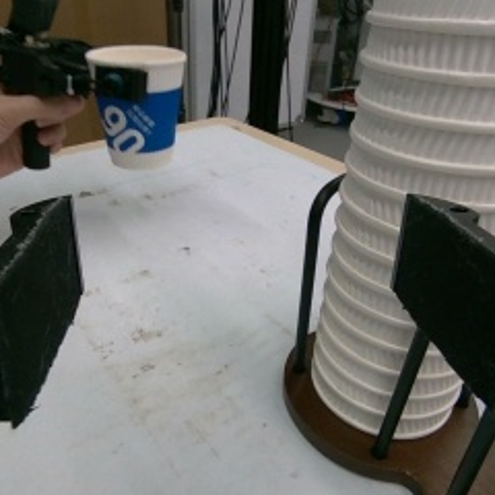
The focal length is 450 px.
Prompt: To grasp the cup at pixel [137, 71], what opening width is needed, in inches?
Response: 2.5 in

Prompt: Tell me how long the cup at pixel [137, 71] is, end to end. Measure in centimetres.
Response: 10.3 cm

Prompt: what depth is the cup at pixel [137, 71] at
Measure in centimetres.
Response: 33.8 cm

